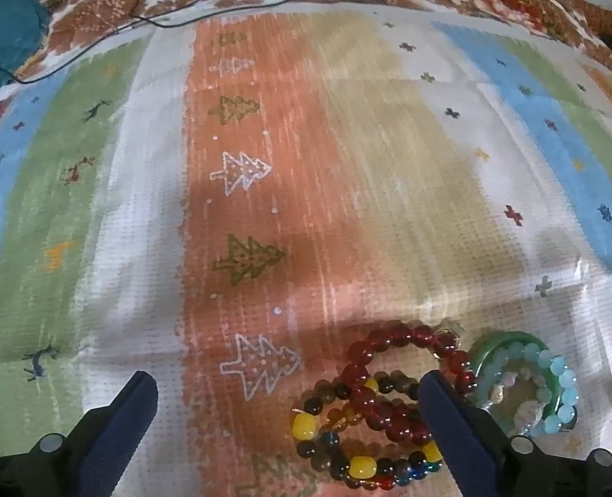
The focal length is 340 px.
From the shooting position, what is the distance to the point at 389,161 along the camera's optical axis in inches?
9.25

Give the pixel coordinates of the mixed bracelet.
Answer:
[358, 460]

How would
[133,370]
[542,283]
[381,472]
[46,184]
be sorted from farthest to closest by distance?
[46,184] → [542,283] → [133,370] → [381,472]

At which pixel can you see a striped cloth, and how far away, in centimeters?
(336,196), 21.9 centimeters

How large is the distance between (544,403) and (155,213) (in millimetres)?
281

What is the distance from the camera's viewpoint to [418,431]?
14.5 centimetres

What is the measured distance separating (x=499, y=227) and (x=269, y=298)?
16.4 centimetres

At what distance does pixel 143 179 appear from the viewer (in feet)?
0.73

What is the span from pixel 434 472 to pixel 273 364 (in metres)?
0.11

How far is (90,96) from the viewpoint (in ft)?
0.92

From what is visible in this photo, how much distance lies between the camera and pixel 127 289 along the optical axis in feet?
0.60

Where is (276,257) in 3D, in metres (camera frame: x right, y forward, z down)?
(-0.017, 0.197, 0.005)

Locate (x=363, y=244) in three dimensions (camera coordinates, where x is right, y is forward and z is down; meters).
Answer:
(0.035, 0.202, -0.003)

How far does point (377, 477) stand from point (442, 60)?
0.39 meters

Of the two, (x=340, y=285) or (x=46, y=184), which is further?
(x=46, y=184)

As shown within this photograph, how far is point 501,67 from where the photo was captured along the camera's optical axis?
32.7cm

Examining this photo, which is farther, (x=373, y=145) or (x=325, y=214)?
(x=373, y=145)

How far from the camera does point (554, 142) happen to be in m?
0.27

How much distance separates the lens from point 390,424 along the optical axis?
14.8 cm
